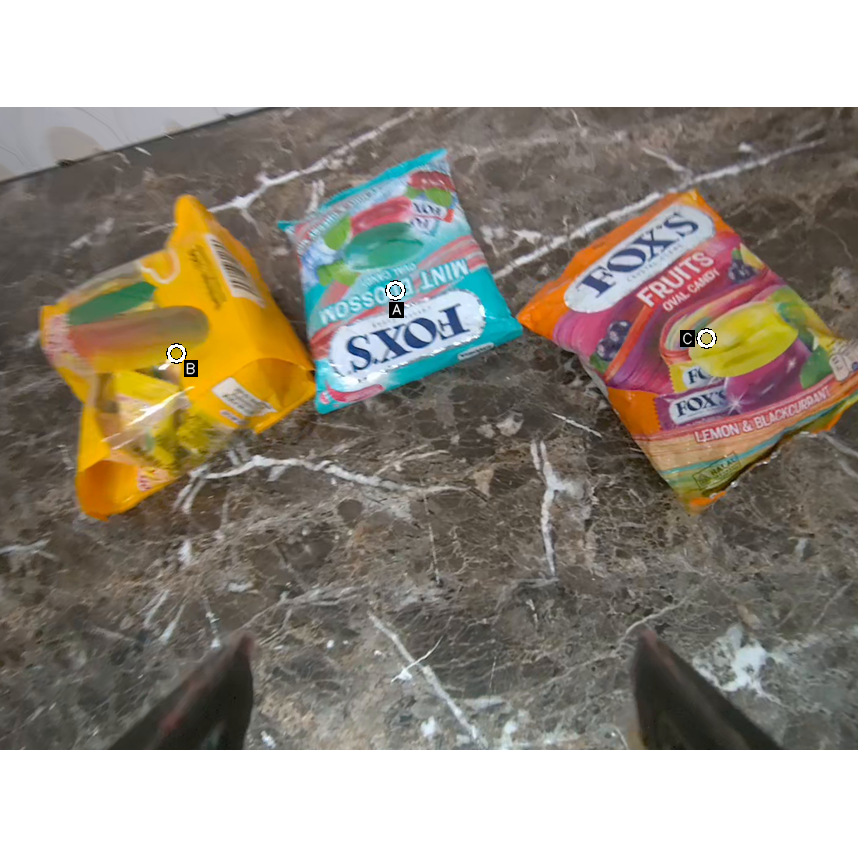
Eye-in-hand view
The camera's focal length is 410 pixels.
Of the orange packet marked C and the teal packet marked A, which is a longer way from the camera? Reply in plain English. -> Looks like the teal packet.
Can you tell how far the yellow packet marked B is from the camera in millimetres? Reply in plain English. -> Around 227 mm.
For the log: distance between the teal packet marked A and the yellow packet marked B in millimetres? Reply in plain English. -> About 129 mm, straight-line.
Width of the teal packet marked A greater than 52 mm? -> Yes.
